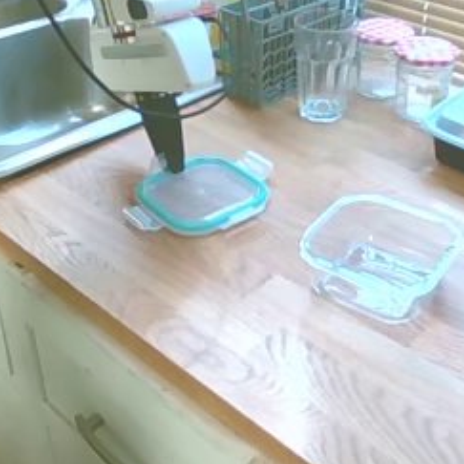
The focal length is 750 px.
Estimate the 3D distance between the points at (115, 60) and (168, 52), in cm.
11.8
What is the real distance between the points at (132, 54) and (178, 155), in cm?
12.7
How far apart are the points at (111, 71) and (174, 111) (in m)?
0.098
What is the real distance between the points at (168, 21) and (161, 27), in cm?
1.0
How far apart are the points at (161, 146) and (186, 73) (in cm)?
13.4
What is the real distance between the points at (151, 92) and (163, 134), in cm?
5.0
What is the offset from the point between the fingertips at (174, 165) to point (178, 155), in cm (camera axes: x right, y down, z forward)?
0.6, -1.1, -1.0
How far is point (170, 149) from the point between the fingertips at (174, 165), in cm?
2.7
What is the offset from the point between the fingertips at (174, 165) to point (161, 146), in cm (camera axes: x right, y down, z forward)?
-1.4, -2.2, -1.2
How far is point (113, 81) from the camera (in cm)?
88.2
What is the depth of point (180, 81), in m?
0.771
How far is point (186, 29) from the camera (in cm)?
76.0
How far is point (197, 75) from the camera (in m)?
0.765
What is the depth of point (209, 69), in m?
0.774
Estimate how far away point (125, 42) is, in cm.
83.8
